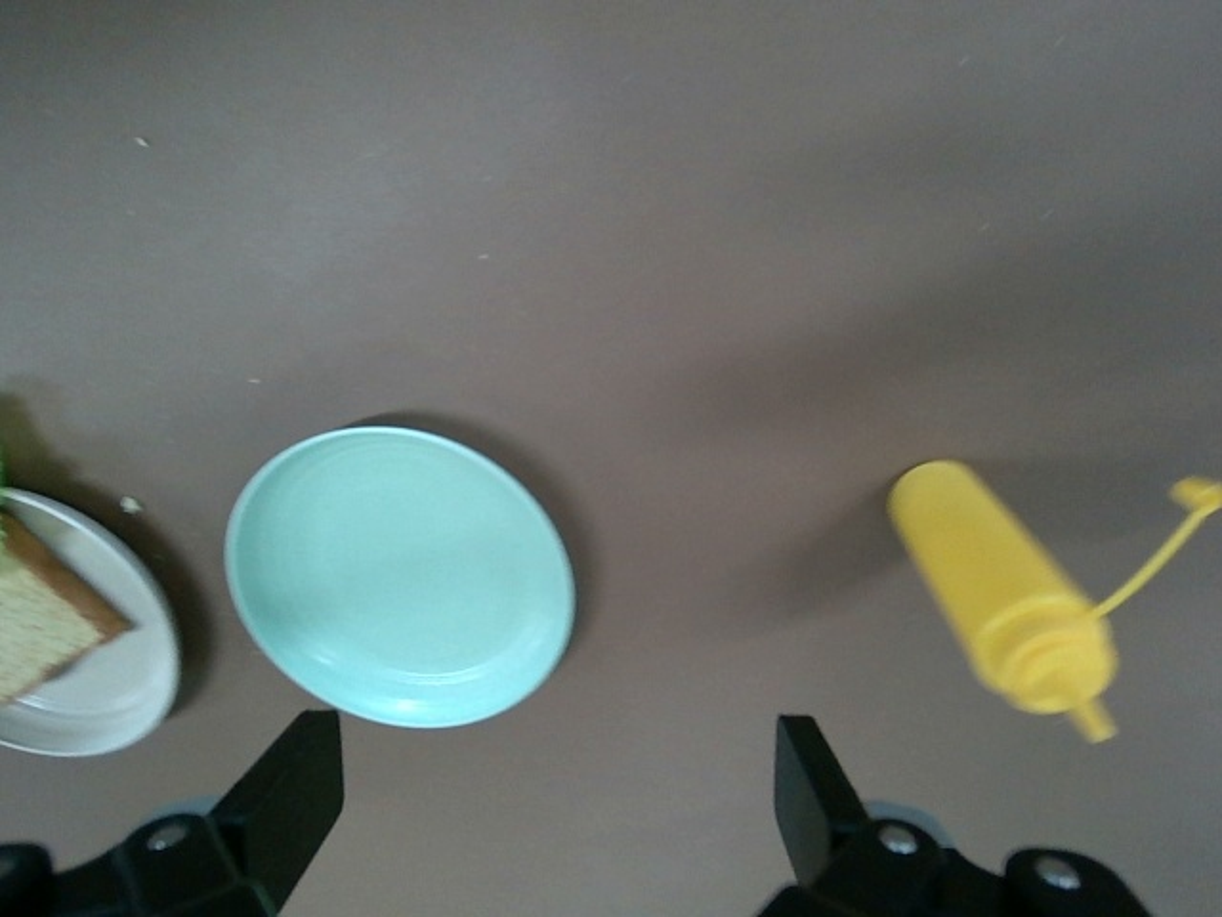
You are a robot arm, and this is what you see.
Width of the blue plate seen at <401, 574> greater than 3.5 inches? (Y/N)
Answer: Y.
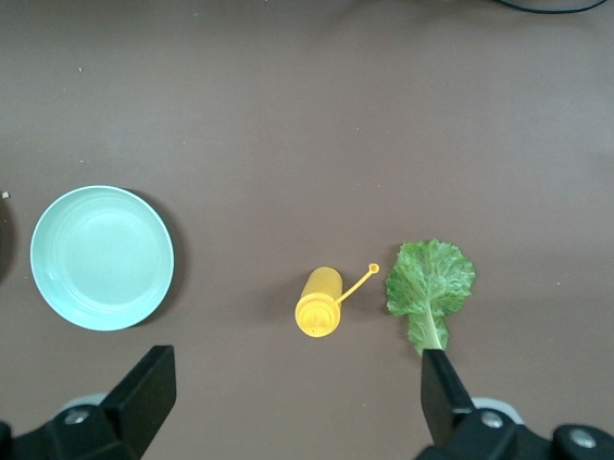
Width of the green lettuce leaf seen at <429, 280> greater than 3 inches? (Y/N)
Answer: Y.
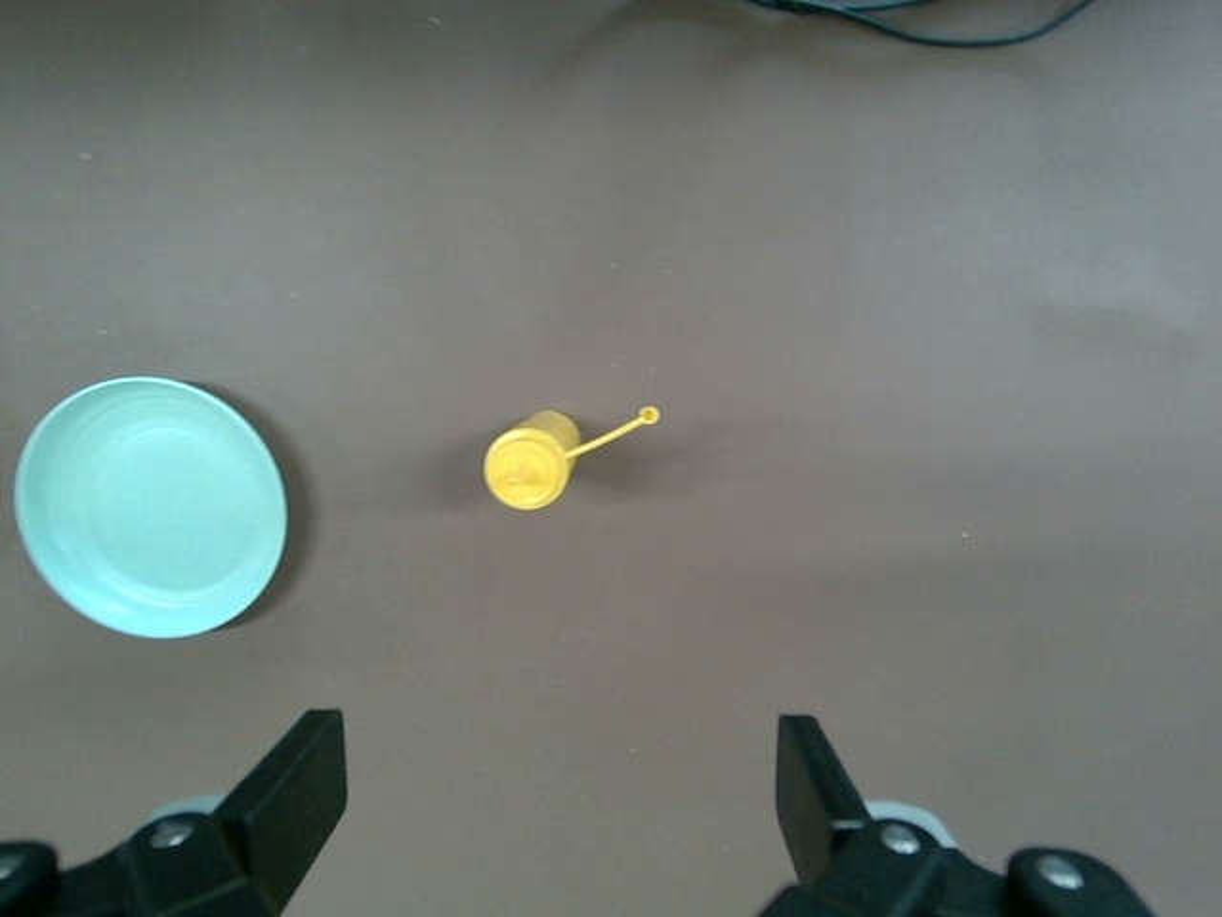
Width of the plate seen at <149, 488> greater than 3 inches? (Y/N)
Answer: Y.
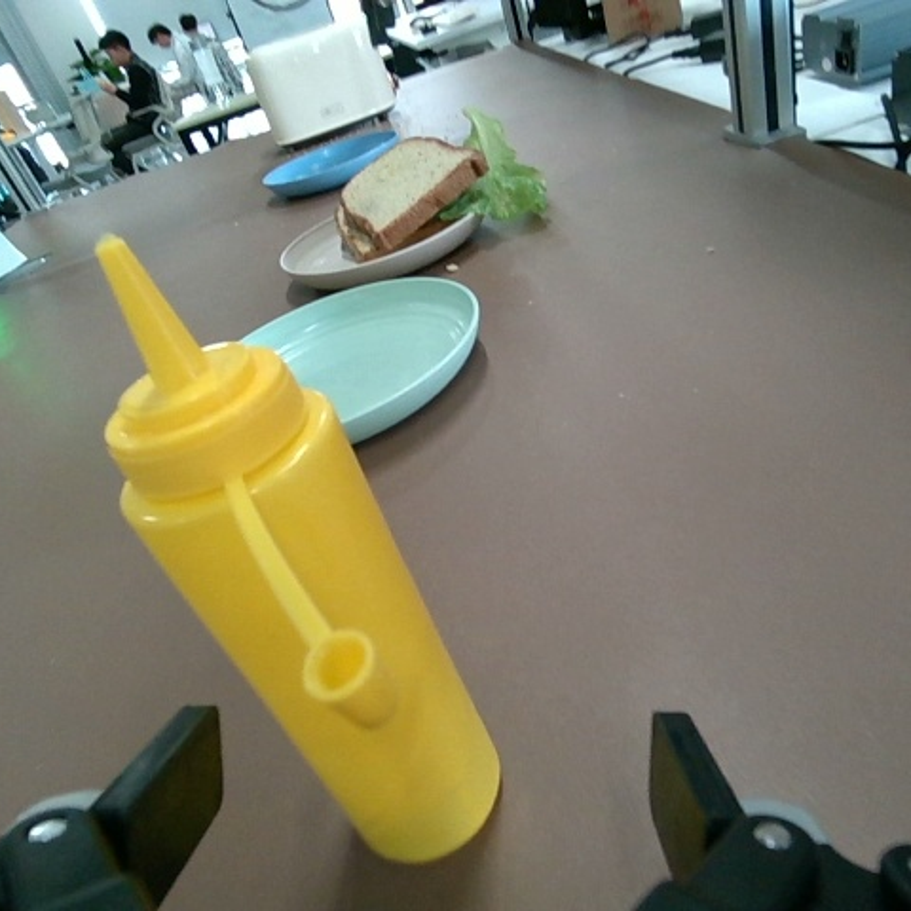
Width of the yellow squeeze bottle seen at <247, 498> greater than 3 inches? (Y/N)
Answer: N.
